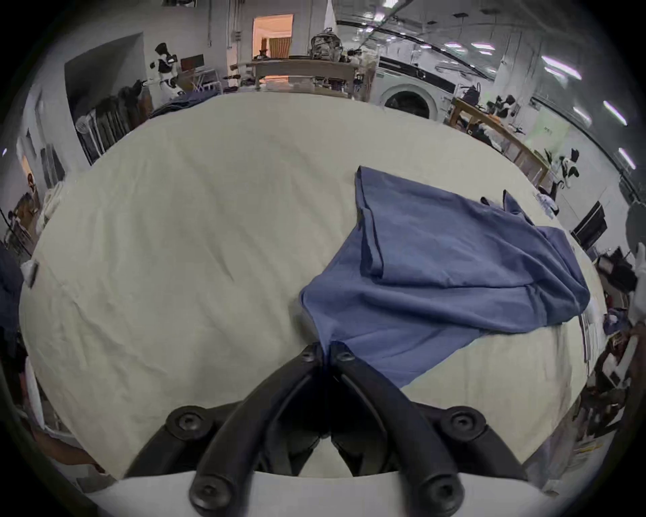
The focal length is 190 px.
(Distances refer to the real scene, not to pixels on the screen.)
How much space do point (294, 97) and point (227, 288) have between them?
773 mm

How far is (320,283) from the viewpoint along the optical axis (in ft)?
0.546

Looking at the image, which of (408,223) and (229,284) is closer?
(229,284)

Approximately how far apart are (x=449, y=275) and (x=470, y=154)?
0.611m

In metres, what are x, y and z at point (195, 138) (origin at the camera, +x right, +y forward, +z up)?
(-0.275, 0.298, 0.259)

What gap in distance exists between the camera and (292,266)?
0.175 m

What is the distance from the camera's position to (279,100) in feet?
1.670

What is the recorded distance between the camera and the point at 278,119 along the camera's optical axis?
1.232ft

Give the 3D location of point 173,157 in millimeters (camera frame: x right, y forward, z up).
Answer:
(-281, 254, 191)

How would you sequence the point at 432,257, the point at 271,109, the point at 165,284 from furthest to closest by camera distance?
the point at 271,109
the point at 432,257
the point at 165,284

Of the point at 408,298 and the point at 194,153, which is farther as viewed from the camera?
the point at 194,153

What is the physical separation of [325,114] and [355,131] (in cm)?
14.4

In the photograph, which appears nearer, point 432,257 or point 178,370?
point 178,370

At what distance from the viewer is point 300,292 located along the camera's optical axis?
16.1cm

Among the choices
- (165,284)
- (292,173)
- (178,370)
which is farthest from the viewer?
(292,173)

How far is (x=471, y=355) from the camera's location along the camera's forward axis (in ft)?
0.485

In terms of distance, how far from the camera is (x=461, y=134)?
2.146 ft

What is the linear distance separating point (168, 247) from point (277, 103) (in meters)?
0.591

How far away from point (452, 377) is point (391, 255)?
14.2cm

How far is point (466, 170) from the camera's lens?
375 millimetres

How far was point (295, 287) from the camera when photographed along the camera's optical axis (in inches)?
6.44

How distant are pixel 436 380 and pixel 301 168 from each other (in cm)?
30.9

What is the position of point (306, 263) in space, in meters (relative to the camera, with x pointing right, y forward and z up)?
(-0.016, 0.178, -0.004)
